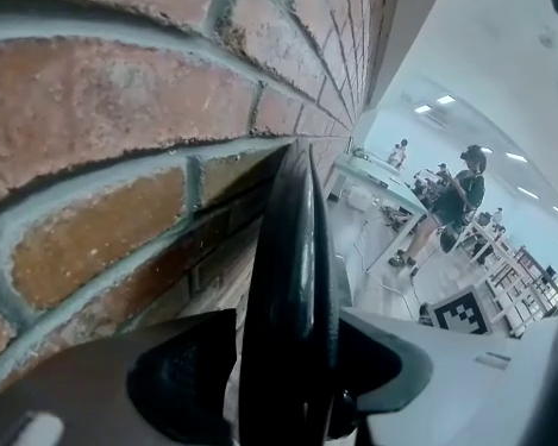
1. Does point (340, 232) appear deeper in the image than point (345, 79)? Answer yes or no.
Yes.
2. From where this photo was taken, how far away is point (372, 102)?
Close to 5.6 feet.
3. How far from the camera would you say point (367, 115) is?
I'd say 6.5 feet.
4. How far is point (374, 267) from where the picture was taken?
The camera is 5.1 feet from point (374, 267).
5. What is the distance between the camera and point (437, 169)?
12.5 feet from the camera.
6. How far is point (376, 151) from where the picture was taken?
Around 15.2 feet.
